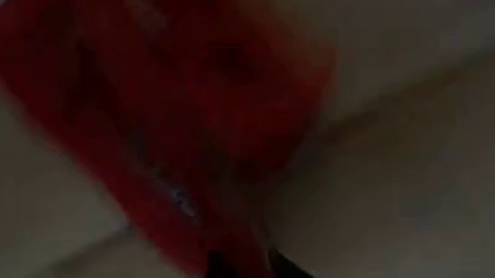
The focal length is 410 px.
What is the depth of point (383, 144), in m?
0.097
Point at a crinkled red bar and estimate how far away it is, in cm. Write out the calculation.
Position in the image: (173, 94)
Edges: (99, 179), (271, 12)
Span in pixels = √((271 - 99)² + (179 - 12)²) = 240 px
Real span ≈ 5.3 cm
Distance from the camera = focal length × real span / span in pixels = 410 × 5.3 / 240 = 9.1 cm
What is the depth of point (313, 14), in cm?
8.2
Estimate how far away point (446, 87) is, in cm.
9.0
